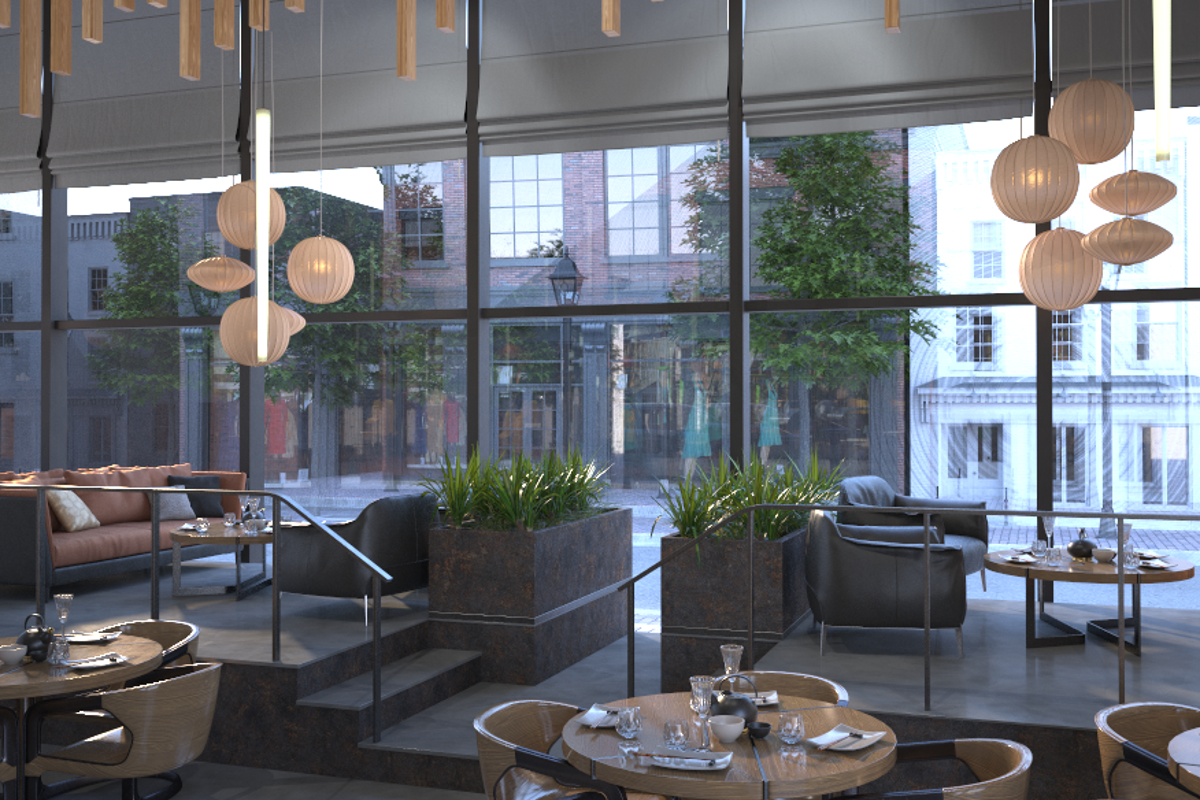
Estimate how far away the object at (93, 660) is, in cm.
503.2
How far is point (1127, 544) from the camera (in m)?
6.453
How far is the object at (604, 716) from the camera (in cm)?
413.3
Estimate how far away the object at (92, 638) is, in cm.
558.6
